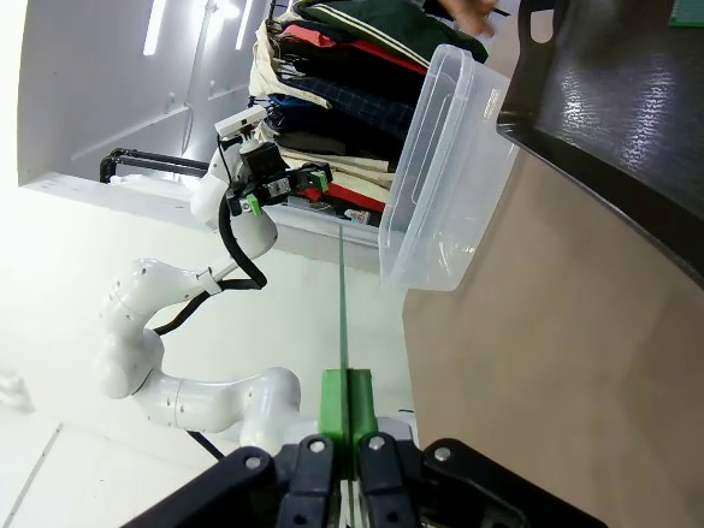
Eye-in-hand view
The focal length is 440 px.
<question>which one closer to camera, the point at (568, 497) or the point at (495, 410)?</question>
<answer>the point at (568, 497)</answer>
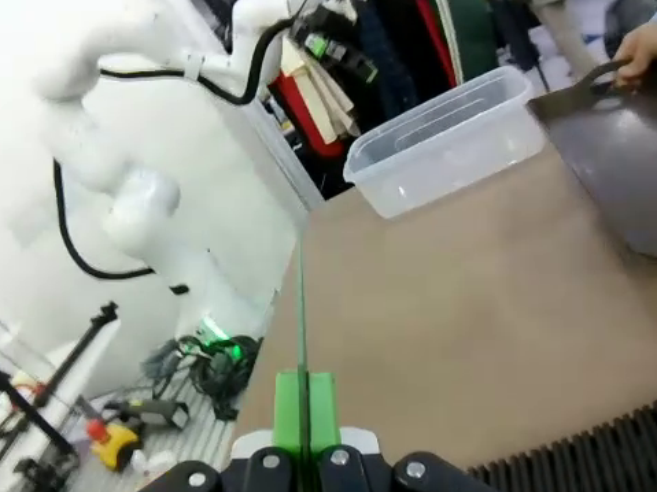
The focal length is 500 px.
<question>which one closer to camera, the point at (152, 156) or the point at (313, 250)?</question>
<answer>the point at (313, 250)</answer>
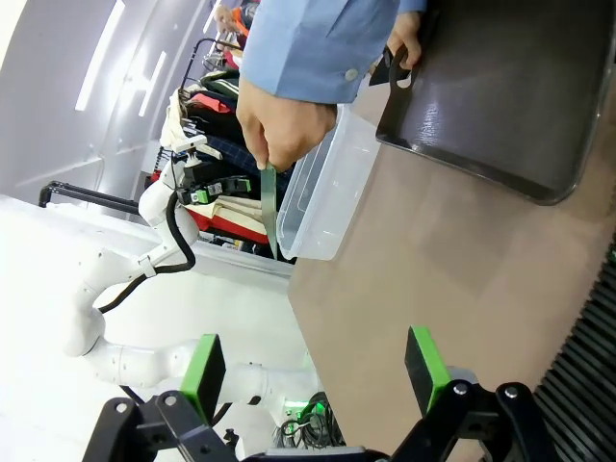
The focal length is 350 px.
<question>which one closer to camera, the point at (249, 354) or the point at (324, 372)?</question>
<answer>the point at (324, 372)</answer>
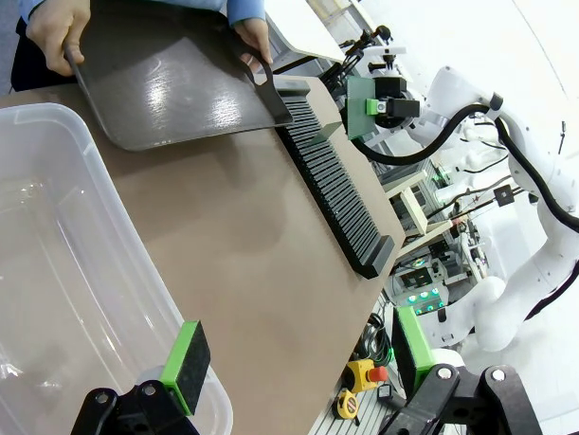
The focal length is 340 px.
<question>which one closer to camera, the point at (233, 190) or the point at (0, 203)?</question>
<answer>the point at (0, 203)</answer>
